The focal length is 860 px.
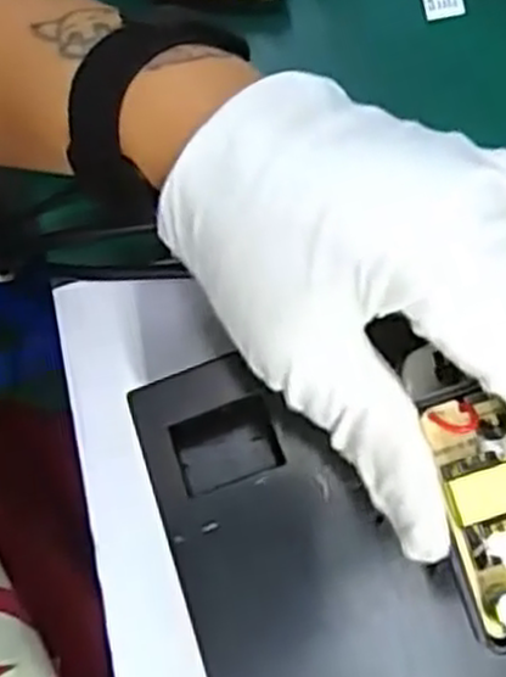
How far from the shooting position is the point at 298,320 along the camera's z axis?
21.2 cm

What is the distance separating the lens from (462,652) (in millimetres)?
266

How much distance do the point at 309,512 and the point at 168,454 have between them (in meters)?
0.046

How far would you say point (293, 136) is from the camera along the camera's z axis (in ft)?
0.699

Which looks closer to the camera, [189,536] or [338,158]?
[338,158]

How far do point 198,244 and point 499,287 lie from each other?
8.0 cm

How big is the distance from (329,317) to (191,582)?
0.340 ft

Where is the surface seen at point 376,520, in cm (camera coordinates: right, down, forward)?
(3.7, 5.2, 27.3)

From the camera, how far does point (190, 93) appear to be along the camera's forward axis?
0.805ft

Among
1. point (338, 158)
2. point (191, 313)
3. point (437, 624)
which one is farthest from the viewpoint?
point (191, 313)

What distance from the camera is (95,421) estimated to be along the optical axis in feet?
1.101

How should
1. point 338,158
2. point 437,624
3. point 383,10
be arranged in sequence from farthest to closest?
point 383,10
point 437,624
point 338,158

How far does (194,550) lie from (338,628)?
0.153 ft

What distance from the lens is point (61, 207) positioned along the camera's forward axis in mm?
350

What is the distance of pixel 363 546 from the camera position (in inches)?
10.69

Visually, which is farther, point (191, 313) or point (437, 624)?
point (191, 313)

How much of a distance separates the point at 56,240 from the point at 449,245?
0.625 feet

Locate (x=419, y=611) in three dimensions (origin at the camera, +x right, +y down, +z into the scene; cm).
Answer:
(4.8, 7.6, 26.8)

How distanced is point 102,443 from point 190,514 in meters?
0.072

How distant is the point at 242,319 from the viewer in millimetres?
225

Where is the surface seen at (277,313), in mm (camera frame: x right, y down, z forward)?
(6, -7, 215)

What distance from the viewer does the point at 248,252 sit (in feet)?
0.718

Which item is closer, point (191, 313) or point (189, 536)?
point (189, 536)
